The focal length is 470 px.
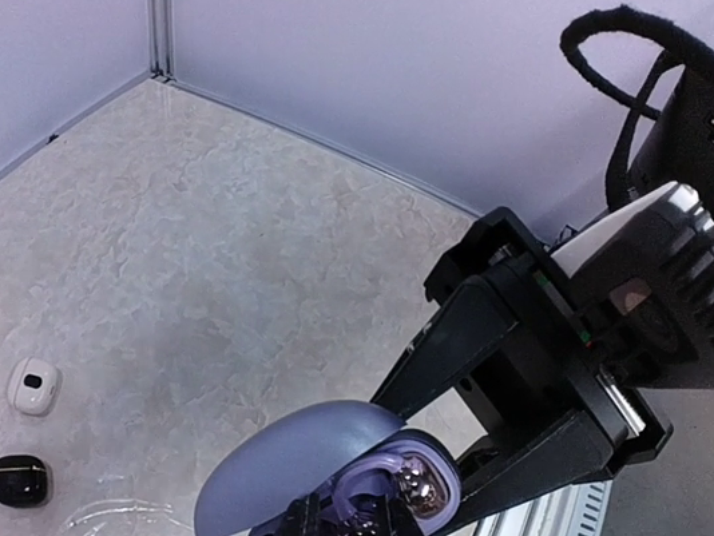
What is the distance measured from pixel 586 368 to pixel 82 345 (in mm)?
437

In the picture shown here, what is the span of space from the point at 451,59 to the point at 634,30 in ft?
1.733

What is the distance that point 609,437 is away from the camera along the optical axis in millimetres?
120

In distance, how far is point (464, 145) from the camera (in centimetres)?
63.9

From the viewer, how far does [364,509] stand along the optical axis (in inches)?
3.78

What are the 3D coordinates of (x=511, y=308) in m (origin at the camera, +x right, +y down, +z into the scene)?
(0.045, 0.012, 0.134)

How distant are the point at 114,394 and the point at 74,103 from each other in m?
0.500

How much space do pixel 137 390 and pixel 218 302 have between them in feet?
0.405

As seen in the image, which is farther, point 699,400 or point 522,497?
point 699,400

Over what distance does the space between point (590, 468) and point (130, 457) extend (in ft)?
1.198

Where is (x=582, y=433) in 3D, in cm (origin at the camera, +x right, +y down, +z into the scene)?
(6.5, 4.7, 12.0)

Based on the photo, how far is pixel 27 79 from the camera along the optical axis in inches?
20.18

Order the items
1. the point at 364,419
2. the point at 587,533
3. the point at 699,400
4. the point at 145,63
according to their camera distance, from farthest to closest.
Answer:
the point at 145,63, the point at 699,400, the point at 587,533, the point at 364,419

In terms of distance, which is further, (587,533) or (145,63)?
(145,63)

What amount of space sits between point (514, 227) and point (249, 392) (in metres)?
0.329

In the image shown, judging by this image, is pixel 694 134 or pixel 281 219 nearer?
pixel 694 134

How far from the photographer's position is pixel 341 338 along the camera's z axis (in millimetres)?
468

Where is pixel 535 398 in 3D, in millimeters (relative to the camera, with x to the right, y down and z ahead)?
(59, 43, 144)

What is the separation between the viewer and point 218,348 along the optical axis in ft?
1.424

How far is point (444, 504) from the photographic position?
0.340ft

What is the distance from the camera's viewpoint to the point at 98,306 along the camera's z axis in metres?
0.434

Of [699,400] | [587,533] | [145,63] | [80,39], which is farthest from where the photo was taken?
[145,63]

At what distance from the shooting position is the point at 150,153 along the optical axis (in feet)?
1.932
